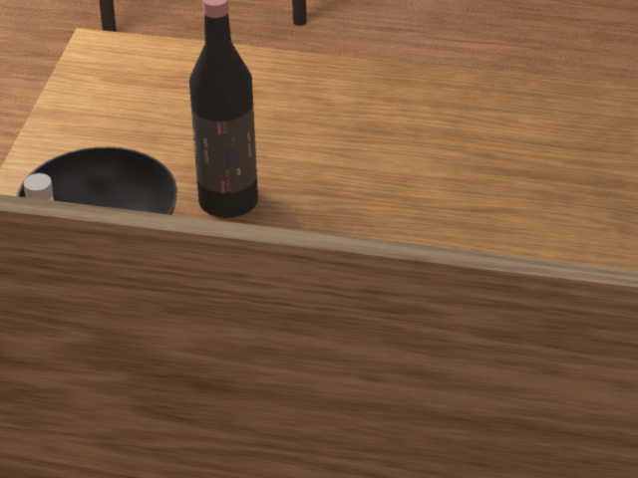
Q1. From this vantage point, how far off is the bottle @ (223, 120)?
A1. 2.36m

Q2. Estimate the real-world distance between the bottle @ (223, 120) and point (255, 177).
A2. 0.12m

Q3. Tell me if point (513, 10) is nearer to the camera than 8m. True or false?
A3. true

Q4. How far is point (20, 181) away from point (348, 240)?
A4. 1.04m

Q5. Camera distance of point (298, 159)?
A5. 2.54m

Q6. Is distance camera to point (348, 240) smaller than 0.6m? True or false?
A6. false

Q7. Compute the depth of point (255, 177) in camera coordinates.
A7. 2.45m

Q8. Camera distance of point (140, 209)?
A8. 2.45m

